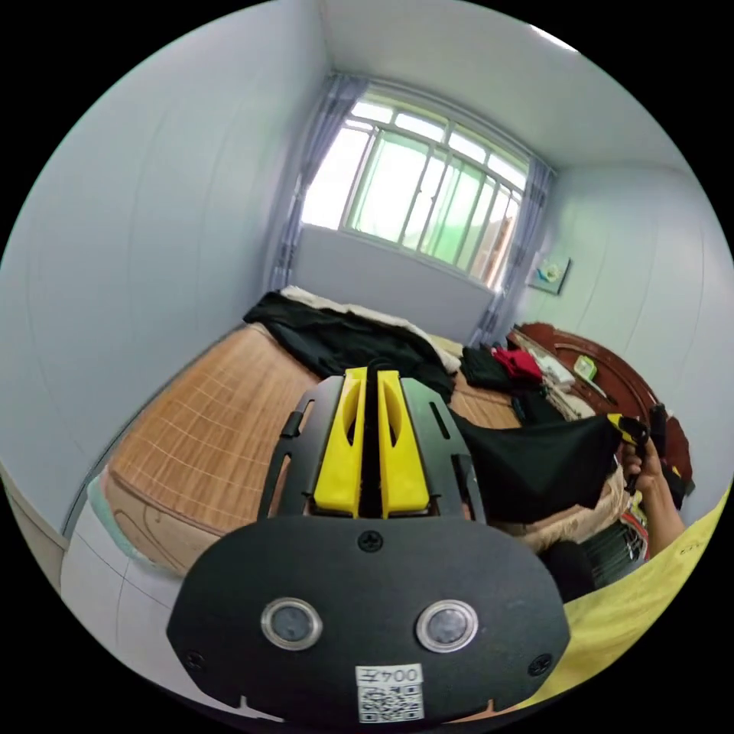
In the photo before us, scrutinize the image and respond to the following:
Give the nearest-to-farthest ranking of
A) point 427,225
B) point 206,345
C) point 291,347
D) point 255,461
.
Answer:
point 255,461, point 291,347, point 206,345, point 427,225

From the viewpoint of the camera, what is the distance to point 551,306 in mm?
2189

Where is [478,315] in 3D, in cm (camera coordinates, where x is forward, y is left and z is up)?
(304.3, -170.4, 92.3)

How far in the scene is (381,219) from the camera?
2385mm

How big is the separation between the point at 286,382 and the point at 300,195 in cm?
254.5

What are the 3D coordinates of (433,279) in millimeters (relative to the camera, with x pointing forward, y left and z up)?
(2720, -892, 1305)

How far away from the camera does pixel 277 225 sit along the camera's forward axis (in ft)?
7.00

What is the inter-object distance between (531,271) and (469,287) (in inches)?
43.87

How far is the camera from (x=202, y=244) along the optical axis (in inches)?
45.18

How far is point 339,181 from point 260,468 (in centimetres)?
311.1

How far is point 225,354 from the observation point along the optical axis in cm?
74.5

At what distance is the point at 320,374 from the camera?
2.945 feet

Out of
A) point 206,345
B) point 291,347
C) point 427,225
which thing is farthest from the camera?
point 427,225

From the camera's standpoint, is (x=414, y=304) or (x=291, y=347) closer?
(x=291, y=347)

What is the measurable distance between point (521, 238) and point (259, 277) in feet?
12.44

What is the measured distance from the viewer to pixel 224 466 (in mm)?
430

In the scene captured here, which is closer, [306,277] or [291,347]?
[291,347]

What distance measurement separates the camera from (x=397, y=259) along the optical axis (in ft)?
8.38

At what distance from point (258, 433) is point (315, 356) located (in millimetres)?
476

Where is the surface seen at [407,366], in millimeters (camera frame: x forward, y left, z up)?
(1075, -193, 41)

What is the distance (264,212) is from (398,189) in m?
1.71

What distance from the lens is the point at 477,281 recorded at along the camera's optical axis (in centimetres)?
282.3
